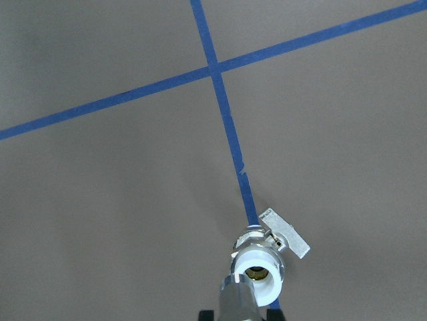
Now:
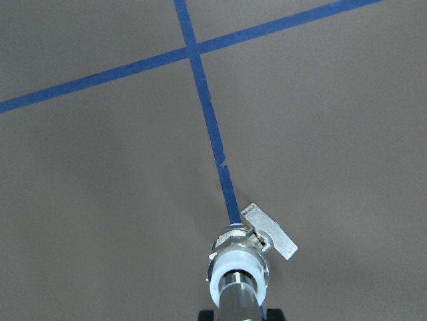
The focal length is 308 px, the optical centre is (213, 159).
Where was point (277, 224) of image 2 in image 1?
[292, 226]
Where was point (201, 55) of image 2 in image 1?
[222, 73]
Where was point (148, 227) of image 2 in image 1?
[175, 228]
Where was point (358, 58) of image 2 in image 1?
[367, 74]
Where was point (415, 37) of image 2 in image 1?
[421, 54]
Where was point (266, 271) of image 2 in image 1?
[282, 268]
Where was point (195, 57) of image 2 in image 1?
[217, 75]
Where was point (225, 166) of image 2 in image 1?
[244, 173]
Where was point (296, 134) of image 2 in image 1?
[309, 144]
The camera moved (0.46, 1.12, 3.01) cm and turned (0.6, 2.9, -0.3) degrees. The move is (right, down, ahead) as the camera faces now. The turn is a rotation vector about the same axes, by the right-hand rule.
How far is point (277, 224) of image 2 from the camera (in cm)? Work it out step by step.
In image 1: (292, 226)
Lens distortion: small
Corrected for the turn = (292, 226) rotated by (-0.6, -2.9, 0.3) degrees = (275, 229)
Parallax in y = 229 − 224 = 5 px, too small to triangulate
Estimated depth ≈ 27.2 cm
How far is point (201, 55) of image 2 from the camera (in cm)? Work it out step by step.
In image 1: (222, 73)
Lens distortion: small
Corrected for the turn = (222, 73) rotated by (-0.6, -2.9, 0.3) degrees = (207, 76)
Parallax in y = 76 − 55 = 21 px
Pixels from centre = 76 − 159 = -83 px
Depth = (focal length × move down − pixels from centre × move ahead) ÷ parallax = (308 × 1.12 − (-83) × 3.01) ÷ 21 = (344.96 − (-249.83)) ÷ 21 = 594.79 ÷ 21 = 28.3 cm
